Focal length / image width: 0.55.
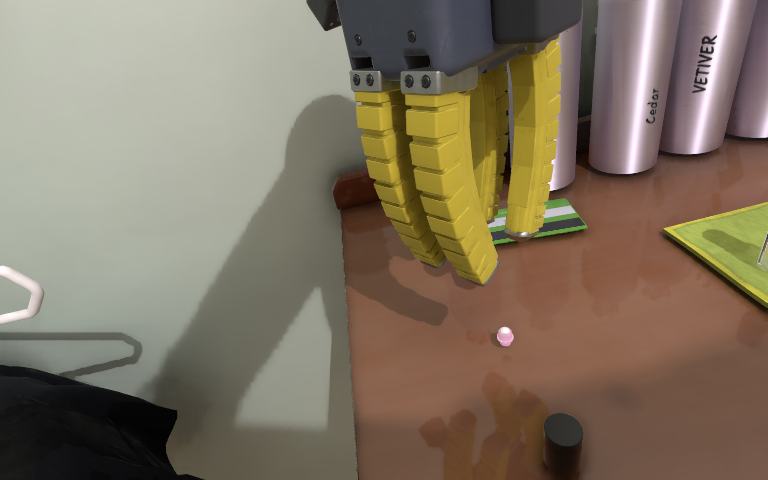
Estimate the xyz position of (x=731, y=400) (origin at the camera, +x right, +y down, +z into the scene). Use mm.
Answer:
(183, 85, 228)

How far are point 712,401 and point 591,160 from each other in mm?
276

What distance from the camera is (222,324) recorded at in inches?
23.41

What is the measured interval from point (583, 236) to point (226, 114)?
0.364 metres

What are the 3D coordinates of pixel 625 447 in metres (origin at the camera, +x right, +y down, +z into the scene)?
(0.122, 0.105, 0.219)

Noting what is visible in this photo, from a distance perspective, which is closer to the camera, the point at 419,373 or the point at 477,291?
the point at 419,373

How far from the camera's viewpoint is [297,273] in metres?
0.564

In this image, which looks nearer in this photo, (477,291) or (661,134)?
(477,291)

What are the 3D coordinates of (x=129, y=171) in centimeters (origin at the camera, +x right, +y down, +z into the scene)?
(-27.4, -7.4, 46.8)

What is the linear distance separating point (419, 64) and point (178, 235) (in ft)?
1.437

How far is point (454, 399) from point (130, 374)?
1.816ft

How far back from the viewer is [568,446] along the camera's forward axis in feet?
0.643

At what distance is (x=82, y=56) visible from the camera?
40.5cm

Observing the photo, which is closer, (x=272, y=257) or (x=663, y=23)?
(x=663, y=23)

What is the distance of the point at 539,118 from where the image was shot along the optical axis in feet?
0.713

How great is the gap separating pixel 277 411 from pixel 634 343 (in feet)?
1.921

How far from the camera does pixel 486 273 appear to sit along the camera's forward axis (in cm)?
21.8

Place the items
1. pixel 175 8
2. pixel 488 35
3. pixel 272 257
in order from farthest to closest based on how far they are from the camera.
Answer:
pixel 272 257
pixel 175 8
pixel 488 35

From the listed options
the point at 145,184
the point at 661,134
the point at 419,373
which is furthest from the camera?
the point at 145,184

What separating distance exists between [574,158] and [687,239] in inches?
5.11

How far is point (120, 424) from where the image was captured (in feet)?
1.437

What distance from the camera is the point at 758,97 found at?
1.356 feet

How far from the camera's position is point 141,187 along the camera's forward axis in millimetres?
479
